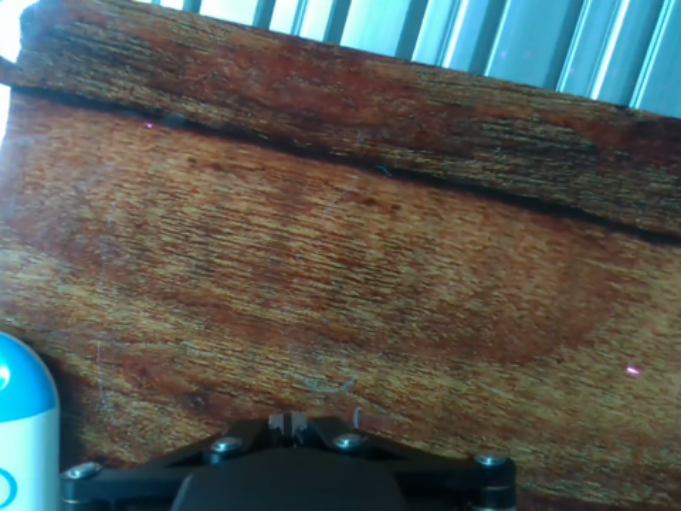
Q: Please report the distance between the lens and the surface at (556, 429). Round it.
A: 37 centimetres
Q: depth from camera for the surface at (461, 171)
Round it.
A: 36 centimetres
Q: What is the depth value of the surface at (71, 168)? Round it.
A: 36 centimetres
Q: Where along the depth axis is the surface at (190, 90), counting from the camera? Round it.
A: 35 centimetres
Q: Range to the surface at (34, 39)? Round it.
A: 35 centimetres
